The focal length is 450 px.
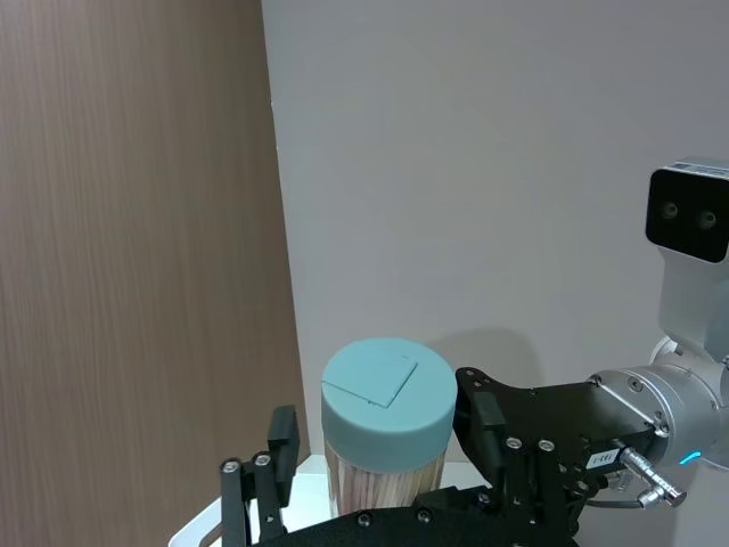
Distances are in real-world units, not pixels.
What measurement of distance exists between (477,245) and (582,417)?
1.651 ft

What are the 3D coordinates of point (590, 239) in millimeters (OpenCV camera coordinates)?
(311, -37, 619)

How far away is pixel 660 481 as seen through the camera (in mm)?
202

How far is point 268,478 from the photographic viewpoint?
15.2cm

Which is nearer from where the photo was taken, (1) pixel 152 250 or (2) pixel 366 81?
(1) pixel 152 250

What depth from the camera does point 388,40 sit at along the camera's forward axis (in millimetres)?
729

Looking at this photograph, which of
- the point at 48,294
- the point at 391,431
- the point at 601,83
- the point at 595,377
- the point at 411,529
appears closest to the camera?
the point at 411,529

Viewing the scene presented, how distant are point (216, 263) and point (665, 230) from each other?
671 millimetres

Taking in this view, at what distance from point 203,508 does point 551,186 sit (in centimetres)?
71.3

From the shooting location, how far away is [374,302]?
0.828 meters

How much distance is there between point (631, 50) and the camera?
0.557m

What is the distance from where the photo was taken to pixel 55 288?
1.651 feet

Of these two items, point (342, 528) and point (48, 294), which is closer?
point (342, 528)

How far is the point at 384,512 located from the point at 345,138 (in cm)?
73.4

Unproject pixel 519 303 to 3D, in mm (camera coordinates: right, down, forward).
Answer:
(236, 57, 687)

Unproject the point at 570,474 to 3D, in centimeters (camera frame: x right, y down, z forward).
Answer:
(8.4, 8.5, 18.3)

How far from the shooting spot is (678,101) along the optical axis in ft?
1.774

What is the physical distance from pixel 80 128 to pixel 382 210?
0.455 metres

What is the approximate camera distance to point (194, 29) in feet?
2.359

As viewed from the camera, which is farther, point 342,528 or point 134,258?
point 134,258

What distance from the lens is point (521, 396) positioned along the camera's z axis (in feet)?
0.746

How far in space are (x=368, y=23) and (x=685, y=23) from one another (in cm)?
44.8

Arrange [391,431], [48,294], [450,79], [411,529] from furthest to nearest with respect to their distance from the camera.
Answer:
[450,79]
[48,294]
[391,431]
[411,529]
